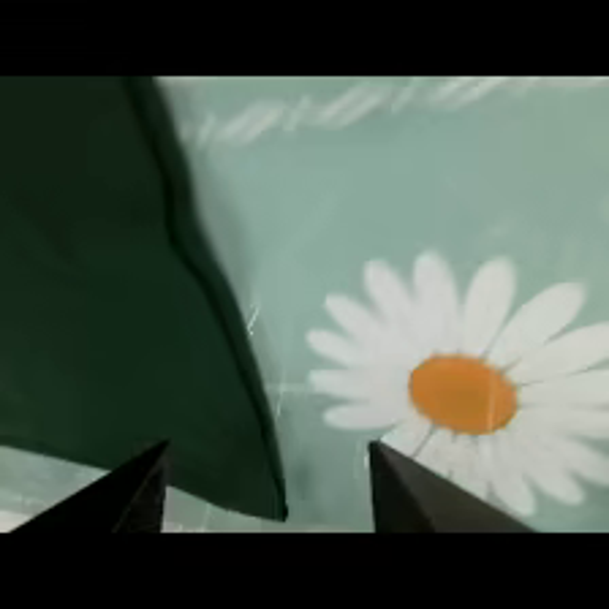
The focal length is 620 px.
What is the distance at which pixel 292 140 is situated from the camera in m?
0.201

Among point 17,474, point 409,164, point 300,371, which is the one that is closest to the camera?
point 409,164

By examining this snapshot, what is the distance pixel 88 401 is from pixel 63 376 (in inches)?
0.70

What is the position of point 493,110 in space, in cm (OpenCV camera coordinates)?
(6.4, -6.4, 17.5)

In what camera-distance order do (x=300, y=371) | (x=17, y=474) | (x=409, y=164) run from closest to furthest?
(x=409, y=164) < (x=300, y=371) < (x=17, y=474)

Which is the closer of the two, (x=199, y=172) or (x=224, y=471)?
(x=199, y=172)

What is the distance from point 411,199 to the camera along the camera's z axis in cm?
19.6

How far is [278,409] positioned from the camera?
0.892ft

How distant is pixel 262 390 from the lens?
269 millimetres

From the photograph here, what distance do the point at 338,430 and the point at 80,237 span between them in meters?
0.135

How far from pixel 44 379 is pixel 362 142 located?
21.4 centimetres

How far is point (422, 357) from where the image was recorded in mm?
225

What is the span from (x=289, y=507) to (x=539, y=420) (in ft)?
0.442

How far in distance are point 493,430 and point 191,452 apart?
149 mm

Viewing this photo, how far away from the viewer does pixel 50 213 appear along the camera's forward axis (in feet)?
0.847

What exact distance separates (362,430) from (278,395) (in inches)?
1.51

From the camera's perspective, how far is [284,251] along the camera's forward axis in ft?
0.739

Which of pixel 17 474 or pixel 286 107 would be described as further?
pixel 17 474

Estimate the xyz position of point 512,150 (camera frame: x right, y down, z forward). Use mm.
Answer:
(71, -54, 178)

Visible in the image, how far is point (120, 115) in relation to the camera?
0.722 ft

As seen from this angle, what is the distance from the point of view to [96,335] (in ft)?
0.956

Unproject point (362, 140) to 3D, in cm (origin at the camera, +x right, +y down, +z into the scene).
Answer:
(3.0, -6.1, 19.2)
